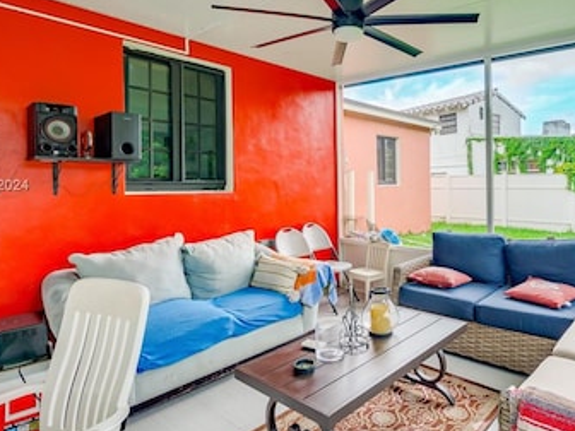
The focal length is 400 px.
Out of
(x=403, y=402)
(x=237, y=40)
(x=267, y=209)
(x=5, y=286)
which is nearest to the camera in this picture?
(x=403, y=402)

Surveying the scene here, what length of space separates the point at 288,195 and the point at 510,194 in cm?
238

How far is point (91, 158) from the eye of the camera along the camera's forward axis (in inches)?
121

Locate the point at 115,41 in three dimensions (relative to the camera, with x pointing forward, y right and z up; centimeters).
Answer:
(331, -129, 138)

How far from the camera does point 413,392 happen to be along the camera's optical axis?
2.50 m

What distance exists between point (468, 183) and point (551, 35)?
173 centimetres

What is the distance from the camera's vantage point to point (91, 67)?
10.6 feet

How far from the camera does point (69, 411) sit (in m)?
1.66

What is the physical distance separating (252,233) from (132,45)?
6.09ft

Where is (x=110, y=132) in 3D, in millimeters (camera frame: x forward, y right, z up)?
(3060, -1204, 610)

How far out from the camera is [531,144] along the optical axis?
11.7 feet

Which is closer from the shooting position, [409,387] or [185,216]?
[409,387]

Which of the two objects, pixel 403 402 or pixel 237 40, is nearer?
pixel 403 402

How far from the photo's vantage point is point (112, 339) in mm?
1582

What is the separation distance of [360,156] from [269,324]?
3310 millimetres

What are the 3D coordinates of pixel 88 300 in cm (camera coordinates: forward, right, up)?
(169, -72, -31)

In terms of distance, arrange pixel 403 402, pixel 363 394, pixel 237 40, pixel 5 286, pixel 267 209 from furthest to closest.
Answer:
pixel 267 209, pixel 237 40, pixel 5 286, pixel 403 402, pixel 363 394

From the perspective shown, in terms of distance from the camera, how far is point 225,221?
4.02 metres

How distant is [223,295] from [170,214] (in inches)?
35.0

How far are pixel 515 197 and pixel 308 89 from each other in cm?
261

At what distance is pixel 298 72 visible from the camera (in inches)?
177

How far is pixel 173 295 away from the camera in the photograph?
3.10m

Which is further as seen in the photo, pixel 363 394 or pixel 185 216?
pixel 185 216
